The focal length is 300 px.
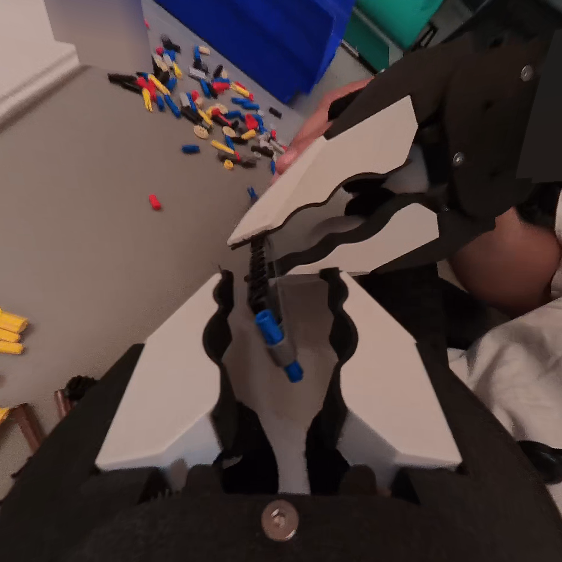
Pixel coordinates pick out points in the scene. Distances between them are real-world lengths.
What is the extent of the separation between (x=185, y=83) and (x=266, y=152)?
0.338 ft

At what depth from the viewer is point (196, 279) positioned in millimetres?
204

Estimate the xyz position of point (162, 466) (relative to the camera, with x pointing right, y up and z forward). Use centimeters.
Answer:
(-2.4, -3.8, 5.9)

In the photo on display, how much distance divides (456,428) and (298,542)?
1.71 inches

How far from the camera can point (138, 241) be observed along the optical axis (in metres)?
0.198

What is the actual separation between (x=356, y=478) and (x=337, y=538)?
13mm

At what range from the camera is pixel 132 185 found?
22.0cm

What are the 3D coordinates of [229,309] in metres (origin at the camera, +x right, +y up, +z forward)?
(-0.021, -0.012, 0.123)

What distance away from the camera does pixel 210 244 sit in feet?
0.741

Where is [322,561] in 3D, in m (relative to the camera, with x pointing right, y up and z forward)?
(0.006, -0.042, 0.041)

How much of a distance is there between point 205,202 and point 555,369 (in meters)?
0.314

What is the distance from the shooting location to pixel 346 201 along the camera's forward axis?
0.359 meters

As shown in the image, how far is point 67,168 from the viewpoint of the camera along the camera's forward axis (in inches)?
7.92

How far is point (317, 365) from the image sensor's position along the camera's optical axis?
214 millimetres

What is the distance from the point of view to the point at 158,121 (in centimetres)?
27.0

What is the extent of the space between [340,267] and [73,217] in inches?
6.24

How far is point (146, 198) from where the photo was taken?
219mm
